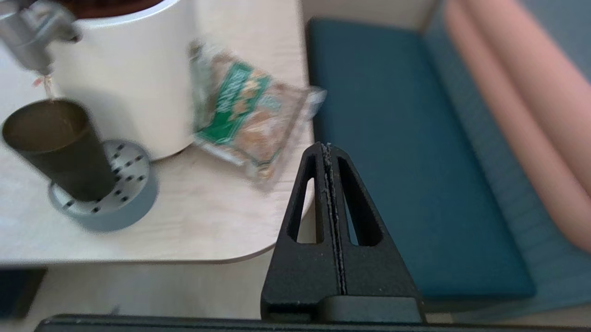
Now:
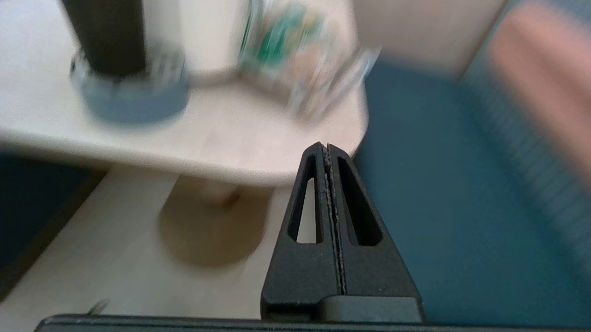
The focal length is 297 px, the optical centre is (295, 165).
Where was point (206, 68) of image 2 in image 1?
[167, 154]
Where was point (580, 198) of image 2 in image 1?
[513, 167]
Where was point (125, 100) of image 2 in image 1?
[107, 220]
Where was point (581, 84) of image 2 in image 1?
[518, 63]
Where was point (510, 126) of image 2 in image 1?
[463, 93]
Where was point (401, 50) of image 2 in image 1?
[359, 14]
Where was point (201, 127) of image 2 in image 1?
[175, 216]
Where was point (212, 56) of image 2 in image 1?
[171, 141]
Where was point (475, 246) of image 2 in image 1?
[425, 224]
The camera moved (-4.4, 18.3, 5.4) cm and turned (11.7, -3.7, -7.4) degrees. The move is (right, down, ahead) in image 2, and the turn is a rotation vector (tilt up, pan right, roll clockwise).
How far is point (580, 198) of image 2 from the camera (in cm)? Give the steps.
Same point in image 1: (513, 167)
Lens distortion: small
Without the rotation = (513, 167) rotated by (-11.7, 3.7, 7.4) degrees = (546, 262)
Shift in y = 262 − 198 = 64 px
Pixels from centre = 262 − 165 = 97 px
Depth = (focal length × move down − pixels from centre × move ahead) ÷ shift = (297 × 18.3 − 97 × 5.4) ÷ 64 = (5435.1 − 523.8) ÷ 64 = 4911.3 ÷ 64 = 76.7 cm
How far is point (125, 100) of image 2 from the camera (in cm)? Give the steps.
Same point in image 1: (107, 220)
Lens distortion: small
Without the rotation = (107, 220) rotated by (-11.7, 3.7, 7.4) degrees = (115, 258)
Shift in y = 258 − 100 = 158 px
Pixels from centre = 258 − 165 = 93 px
Depth = (focal length × move down − pixels from centre × move ahead) ÷ shift = (297 × 18.3 − 93 × 5.4) ÷ 158 = (5435.1 − 502.2) ÷ 158 = 4932.9 ÷ 158 = 31.2 cm
